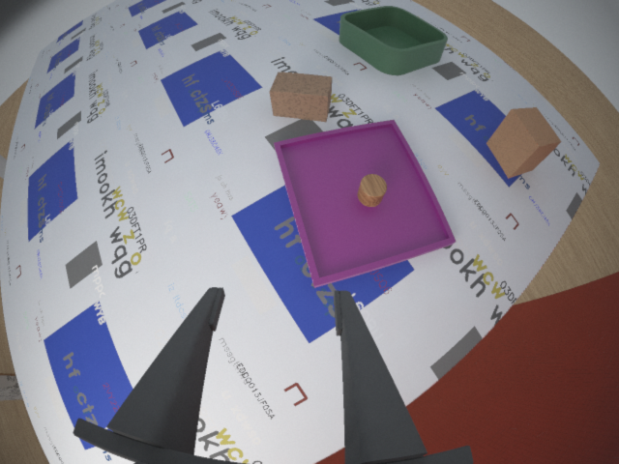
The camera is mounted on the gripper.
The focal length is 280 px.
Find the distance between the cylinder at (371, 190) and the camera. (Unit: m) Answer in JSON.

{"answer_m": 0.305}

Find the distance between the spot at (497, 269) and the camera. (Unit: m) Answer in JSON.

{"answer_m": 0.299}

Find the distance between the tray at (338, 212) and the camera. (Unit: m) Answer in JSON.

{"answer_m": 0.323}

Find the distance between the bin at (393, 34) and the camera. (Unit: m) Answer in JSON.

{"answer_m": 0.478}

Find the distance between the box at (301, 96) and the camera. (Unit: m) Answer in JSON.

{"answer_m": 0.338}

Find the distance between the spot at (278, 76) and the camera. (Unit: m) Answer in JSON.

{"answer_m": 0.349}

